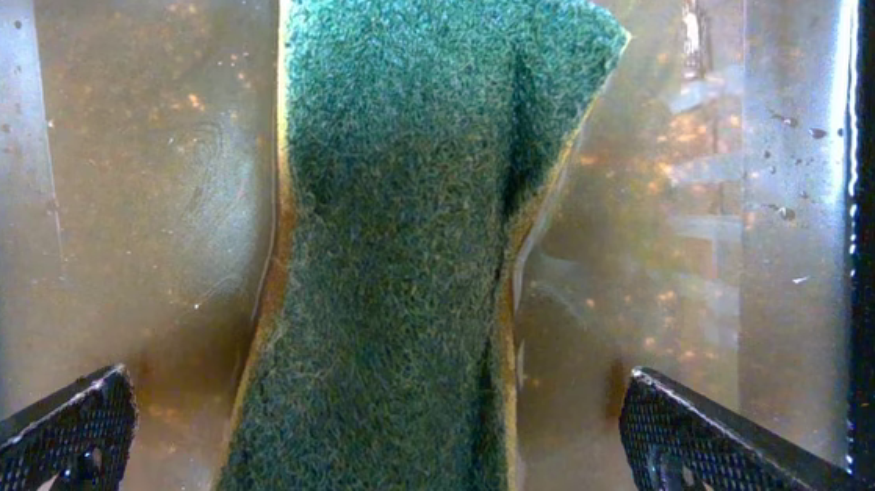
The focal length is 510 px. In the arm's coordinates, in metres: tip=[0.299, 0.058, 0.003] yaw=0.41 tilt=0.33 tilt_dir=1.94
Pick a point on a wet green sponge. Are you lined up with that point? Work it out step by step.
Wet green sponge: at (451, 61)
Going straight down, the gripper lands at: (374, 393)
Gap right in the picture ≈ 0.012 m
Gap up in the picture ≈ 0.059 m
Picture right, in the arm's axes = (cos(yaw), sin(yaw)) = (cos(0.41), sin(0.41)) = (0.917, 0.399)
Picture up, in the arm's axes = (-sin(yaw), cos(yaw)) = (-0.399, 0.917)
Move = gap right × picture right + gap up × picture up = 0.012 × (0.917, 0.399) + 0.059 × (-0.399, 0.917) = (-0.013, 0.059) m
Target = tip + move = (0.299, 0.058) + (-0.013, 0.059) = (0.286, 0.117) m
Length of the move = √((-0.013)² + 0.059²) = 0.060 m
Lined up (within 0.02 m)? 0.060 ≥ 0.02, so no
